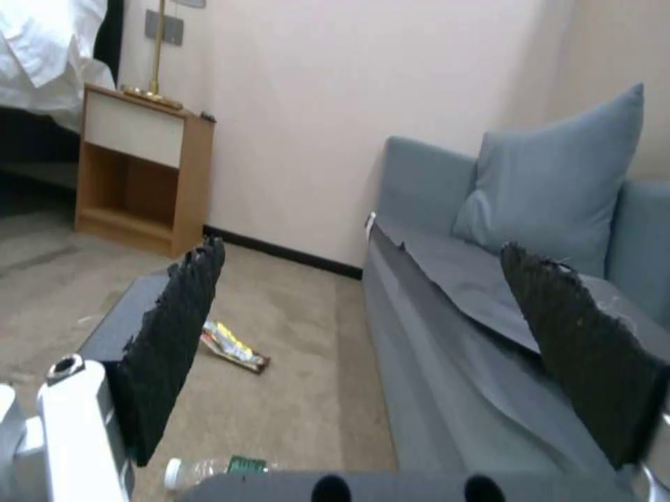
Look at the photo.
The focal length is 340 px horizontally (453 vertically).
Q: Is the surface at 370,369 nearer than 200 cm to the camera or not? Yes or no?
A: yes
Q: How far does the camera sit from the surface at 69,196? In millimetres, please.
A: 1691 mm
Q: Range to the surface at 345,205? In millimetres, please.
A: 1750 mm
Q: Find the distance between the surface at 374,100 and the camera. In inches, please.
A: 66.1 in
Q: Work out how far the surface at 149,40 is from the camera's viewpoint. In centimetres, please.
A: 162.8 cm
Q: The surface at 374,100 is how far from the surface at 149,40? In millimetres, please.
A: 1113 mm
